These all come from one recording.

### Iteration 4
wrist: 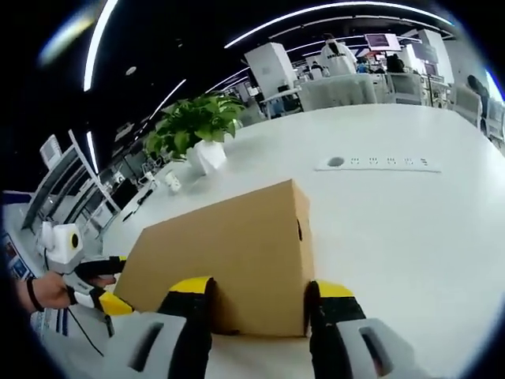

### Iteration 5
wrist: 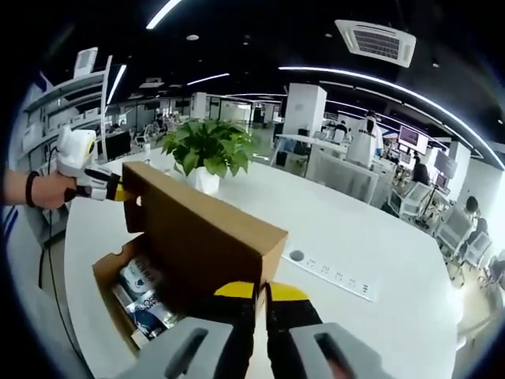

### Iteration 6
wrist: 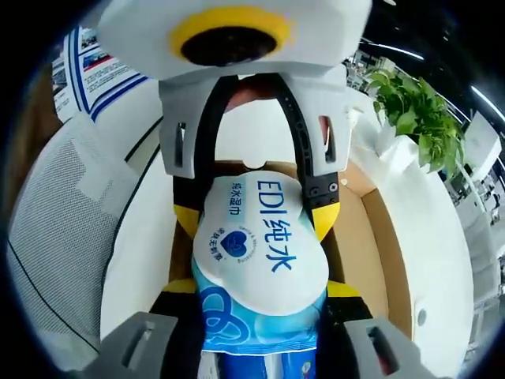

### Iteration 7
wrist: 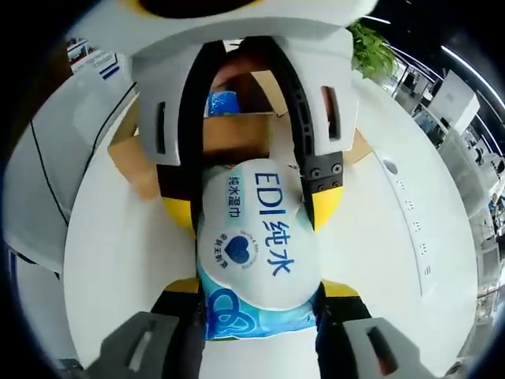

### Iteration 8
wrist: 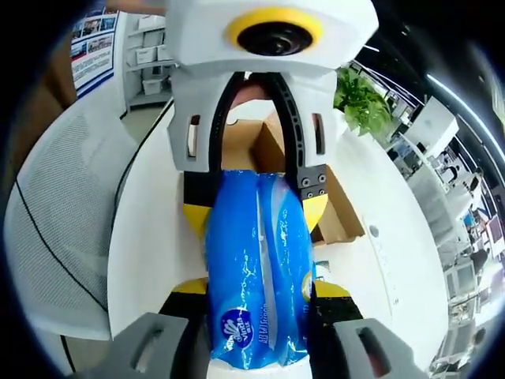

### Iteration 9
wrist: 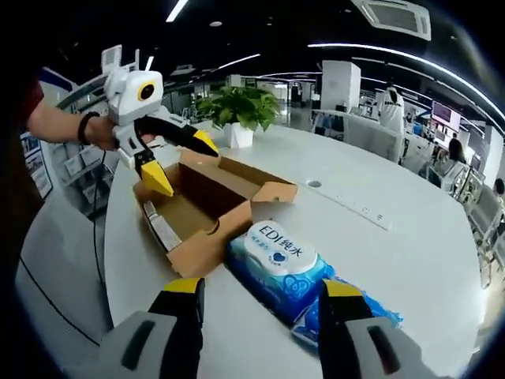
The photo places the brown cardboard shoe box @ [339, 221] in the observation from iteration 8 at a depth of 33.5cm.
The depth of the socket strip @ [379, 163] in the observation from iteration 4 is 27.0cm.
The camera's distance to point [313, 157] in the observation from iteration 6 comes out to 8.1cm.
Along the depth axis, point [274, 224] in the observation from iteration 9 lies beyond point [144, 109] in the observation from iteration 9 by 10.2cm.
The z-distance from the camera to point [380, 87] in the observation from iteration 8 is 362.7cm.
